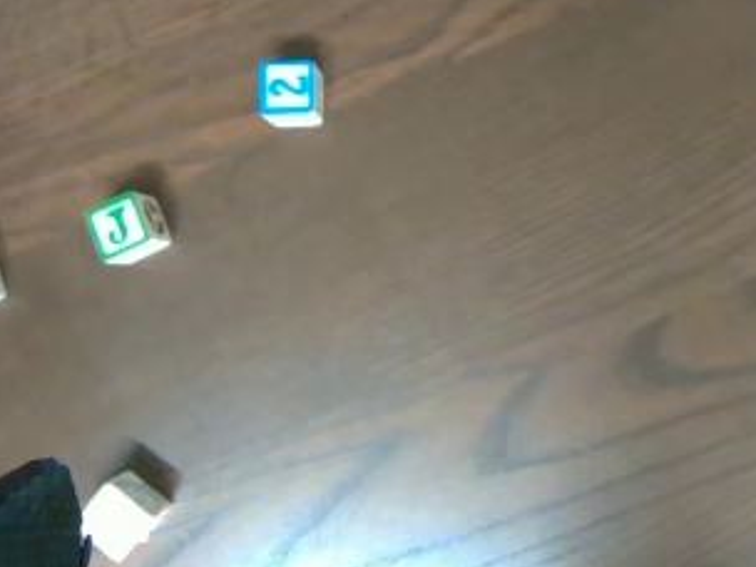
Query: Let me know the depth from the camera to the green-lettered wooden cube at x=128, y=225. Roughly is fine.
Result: It's about 43 cm away.
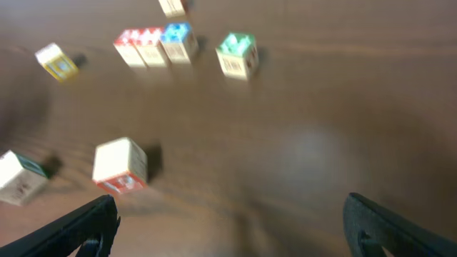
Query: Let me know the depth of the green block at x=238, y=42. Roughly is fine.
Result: It's about 23 cm away.
